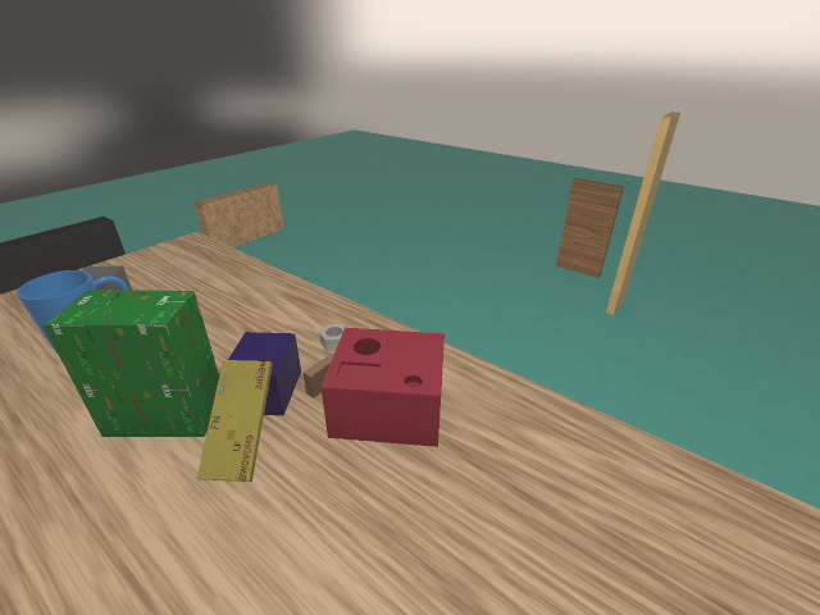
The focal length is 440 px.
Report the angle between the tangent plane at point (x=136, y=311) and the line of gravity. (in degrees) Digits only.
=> 90
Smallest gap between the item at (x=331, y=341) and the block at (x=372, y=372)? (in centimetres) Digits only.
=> 5.5
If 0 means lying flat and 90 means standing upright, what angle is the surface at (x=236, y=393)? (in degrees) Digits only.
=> 34
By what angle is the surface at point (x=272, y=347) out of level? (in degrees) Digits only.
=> 0
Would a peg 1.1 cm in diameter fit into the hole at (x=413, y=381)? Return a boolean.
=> True
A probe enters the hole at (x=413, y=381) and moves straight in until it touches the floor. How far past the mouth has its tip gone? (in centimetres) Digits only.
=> 0.9
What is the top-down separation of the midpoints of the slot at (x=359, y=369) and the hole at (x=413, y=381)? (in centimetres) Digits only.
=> 6.3
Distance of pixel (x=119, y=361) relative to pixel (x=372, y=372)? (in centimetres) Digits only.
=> 25.6
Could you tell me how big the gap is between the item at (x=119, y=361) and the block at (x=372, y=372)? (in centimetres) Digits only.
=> 14.1
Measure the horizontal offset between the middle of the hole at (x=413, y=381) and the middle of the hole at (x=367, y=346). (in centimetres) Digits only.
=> 8.2
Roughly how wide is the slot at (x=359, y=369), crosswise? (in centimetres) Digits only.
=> 2.3
